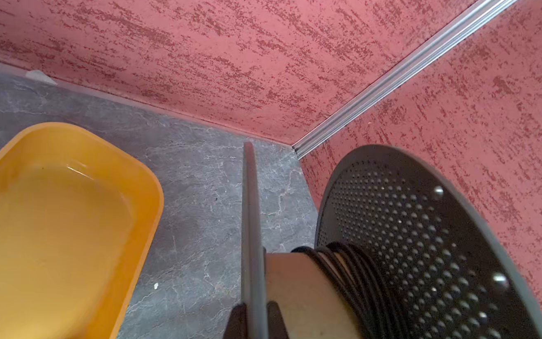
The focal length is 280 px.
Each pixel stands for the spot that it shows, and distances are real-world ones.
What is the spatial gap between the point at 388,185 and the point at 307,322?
6.3 cm

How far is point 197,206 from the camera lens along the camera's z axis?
1.522ft

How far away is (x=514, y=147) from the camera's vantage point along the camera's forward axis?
0.54m

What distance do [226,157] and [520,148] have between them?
55.1 centimetres

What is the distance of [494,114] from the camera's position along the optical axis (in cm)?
56.4

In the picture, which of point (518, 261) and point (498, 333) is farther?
point (518, 261)

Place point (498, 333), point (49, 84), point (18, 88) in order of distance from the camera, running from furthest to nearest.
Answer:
point (49, 84) → point (18, 88) → point (498, 333)

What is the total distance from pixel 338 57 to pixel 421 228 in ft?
1.73

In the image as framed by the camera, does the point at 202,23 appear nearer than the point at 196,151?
Yes

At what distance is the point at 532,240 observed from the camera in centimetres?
51.6

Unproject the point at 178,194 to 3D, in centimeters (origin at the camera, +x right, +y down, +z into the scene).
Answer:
(-15.3, 3.7, 44.9)

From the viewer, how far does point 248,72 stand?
0.52 metres

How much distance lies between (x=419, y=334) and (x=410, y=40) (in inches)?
25.25

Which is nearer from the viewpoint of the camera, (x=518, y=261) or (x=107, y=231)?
(x=107, y=231)

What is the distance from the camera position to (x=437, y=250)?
3.83 inches

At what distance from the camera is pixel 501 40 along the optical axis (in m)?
0.57

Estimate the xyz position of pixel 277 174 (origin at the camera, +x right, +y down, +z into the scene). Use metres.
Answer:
(0.012, 0.010, 0.680)

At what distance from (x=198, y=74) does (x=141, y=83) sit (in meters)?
0.10

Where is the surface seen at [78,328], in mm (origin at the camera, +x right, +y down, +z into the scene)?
(-200, 153, 279)

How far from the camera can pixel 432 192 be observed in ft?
0.33

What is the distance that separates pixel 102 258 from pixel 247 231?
0.31m

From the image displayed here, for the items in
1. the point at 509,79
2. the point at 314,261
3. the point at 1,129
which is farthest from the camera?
the point at 509,79

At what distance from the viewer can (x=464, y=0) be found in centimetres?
56.0
